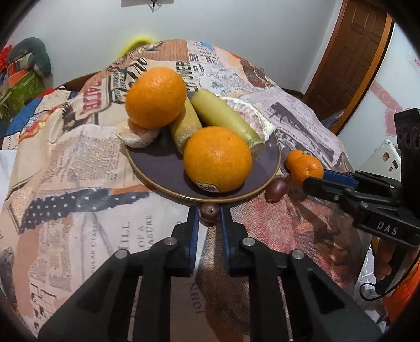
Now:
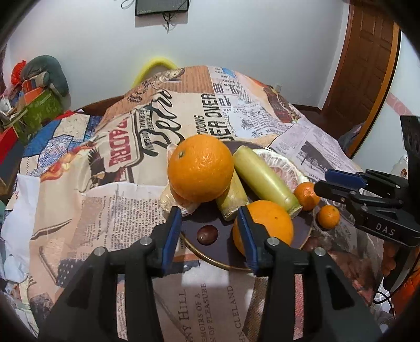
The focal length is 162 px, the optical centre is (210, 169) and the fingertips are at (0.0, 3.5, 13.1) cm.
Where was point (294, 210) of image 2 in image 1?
[254, 143]
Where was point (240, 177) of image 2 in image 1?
[198, 114]
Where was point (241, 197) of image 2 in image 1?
[194, 125]
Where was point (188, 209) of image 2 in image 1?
[141, 137]
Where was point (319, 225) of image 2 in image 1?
[288, 172]
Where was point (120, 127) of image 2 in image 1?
[95, 85]
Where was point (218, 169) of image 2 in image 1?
[167, 88]
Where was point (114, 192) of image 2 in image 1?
[78, 132]
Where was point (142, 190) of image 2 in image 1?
[105, 130]
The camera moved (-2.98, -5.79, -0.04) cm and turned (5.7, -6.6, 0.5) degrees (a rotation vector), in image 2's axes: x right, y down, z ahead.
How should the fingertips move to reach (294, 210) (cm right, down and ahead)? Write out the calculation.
Same point in image 1: (254, 143)
Lens distortion: too large to triangulate
Estimated depth: about 16.2 cm
Right of the camera: about 9.5 cm
Down from the camera: about 4.7 cm
From the fingertips = (right, down, depth) - fingertips = (9.5, 4.7, 16.2) - (0.0, 3.5, 13.1) = (9.5, 1.2, 3.1) cm
If I closed now, would that point be between the fingertips? no
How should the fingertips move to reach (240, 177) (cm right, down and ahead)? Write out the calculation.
Same point in image 1: (198, 114)
Lens distortion: small
With the camera's turn undone = (198, 114) rotated by (-5.7, 6.6, -0.5) degrees = (216, 132)
Parallax in y = 132 - 177 = -45 px
Pixels from centre = 132 - 169 = -37 px
Depth = (focal length * move down - pixels from centre * move ahead) / parallax = (162 * (-5.79) - (-37) * (-0.04)) / (-45) = (-937.98 - 1.48) / (-45) = -939.46 / (-45) = 20.9 cm
Right of the camera = (x - centre x) * depth / focal length = (240 - 210) * 20.9 / 162 = 3.9 cm
Down from the camera = (y - centre y) * depth / focal length = (177 - 169) * 20.9 / 162 = 1.0 cm
From the fingertips = (right, down, depth) - fingertips = (3.9, 1.0, 20.9) - (0.0, 3.5, 13.1) = (3.9, -2.5, 7.8) cm
If I closed now, would that point be between the fingertips? no
